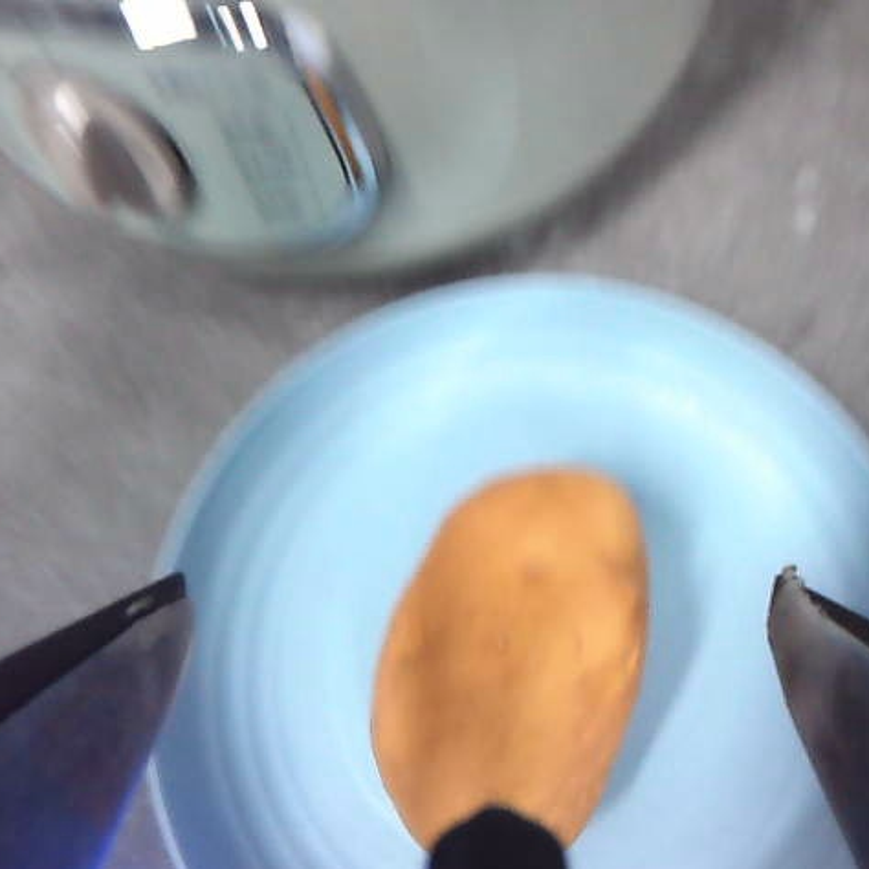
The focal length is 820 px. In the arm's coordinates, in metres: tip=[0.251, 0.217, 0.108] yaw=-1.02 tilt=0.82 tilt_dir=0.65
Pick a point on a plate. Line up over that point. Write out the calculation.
Plate: at (745, 422)
Spot straight below the gripper: (499, 647)
Error right in the picture: about 0.067 m
Error up in the picture: about 0.073 m
Picture right, in the arm's axes = (cos(yaw), sin(yaw)) = (cos(-1.02), sin(-1.02)) = (0.523, -0.852)
Picture up, in the arm's axes = (-sin(yaw), cos(yaw)) = (0.852, 0.523)
Move = error right * picture right + error up * picture up = 0.067 * (0.523, -0.852) + 0.073 * (0.852, 0.523) = (0.097, -0.019) m
New position = tip + move = (0.251, 0.217) + (0.097, -0.019) = (0.348, 0.198) m
Length of the move = sqrt(0.097^2 + (-0.019)^2) = 0.099 m
Lined up before the move (within 0.02 m)? 0.099 >= 0.02, so no
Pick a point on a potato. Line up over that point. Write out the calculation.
Potato: at (516, 649)
Spot straight below the gripper: (499, 647)
Error right in the picture: about 0.003 m
Error up in the picture: about -0.001 m
Picture right, in the arm's axes = (cos(yaw), sin(yaw)) = (cos(-1.02), sin(-1.02)) = (0.523, -0.852)
Picture up, in the arm's axes = (-sin(yaw), cos(yaw)) = (0.852, 0.523)
Move = error right * picture right + error up * picture up = 0.003 * (0.523, -0.852) + (-0.001) * (0.852, 0.523) = (0.001, -0.003) m
New position = tip + move = (0.251, 0.217) + (0.001, -0.003) = (0.252, 0.214) m
Length of the move = sqrt(0.001^2 + (-0.003)^2) = 0.003 m
Lined up before the move (within 0.02 m)? 0.003 < 0.02, so yes
